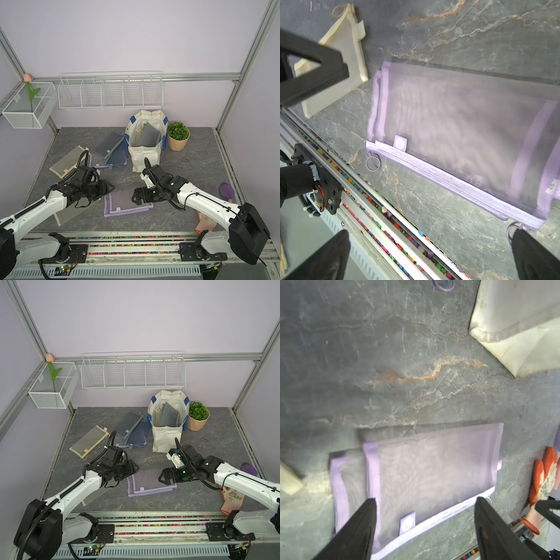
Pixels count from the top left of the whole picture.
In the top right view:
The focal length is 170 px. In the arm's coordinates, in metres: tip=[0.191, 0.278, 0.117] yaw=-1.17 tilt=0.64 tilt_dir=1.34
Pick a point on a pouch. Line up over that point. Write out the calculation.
Pouch: at (461, 134)
Going straight down, the gripper lands at: (481, 185)
Offset right in the picture ~ -0.023 m
Offset up in the picture ~ 0.052 m
Picture right, in the arm's axes = (cos(yaw), sin(yaw)) = (cos(-1.17), sin(-1.17)) = (0.390, -0.921)
Picture up, in the arm's axes = (-sin(yaw), cos(yaw)) = (0.921, 0.390)
Move = offset right * picture right + offset up * picture up = -0.023 * (0.390, -0.921) + 0.052 * (0.921, 0.390) = (0.039, 0.041) m
Goal = tip + move = (0.191, 0.278) + (0.039, 0.041) = (0.230, 0.319) m
Distance to move = sqrt(0.039**2 + 0.041**2) = 0.057 m
Lined up before moving (within 0.02 m)? 0.057 >= 0.02, so no
